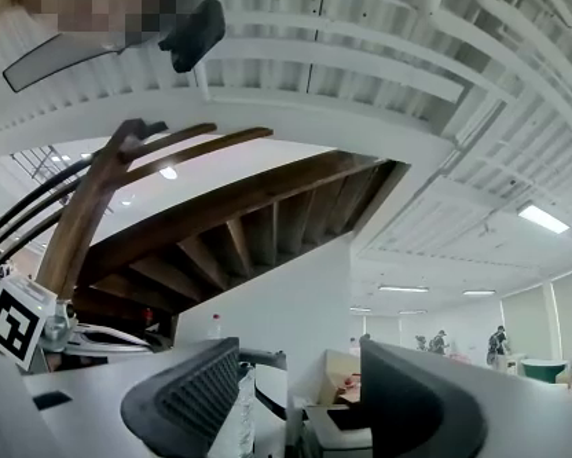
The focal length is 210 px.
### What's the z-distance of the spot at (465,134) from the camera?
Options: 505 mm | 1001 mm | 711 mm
1001 mm

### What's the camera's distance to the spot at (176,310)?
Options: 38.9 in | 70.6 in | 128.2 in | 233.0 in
70.6 in

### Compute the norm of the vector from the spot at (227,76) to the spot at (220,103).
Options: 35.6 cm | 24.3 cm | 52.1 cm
24.3 cm

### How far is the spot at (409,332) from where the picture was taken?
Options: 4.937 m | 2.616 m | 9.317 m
4.937 m

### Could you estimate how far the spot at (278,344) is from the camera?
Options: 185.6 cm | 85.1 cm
185.6 cm

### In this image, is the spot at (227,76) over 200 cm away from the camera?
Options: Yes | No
No

